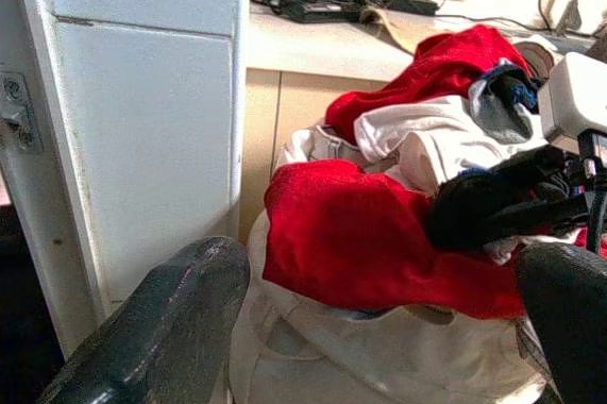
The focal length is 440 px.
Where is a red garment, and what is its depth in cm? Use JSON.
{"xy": [450, 60], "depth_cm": 40.8}
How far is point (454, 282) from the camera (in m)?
0.28
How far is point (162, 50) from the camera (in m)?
0.32
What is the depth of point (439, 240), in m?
0.29
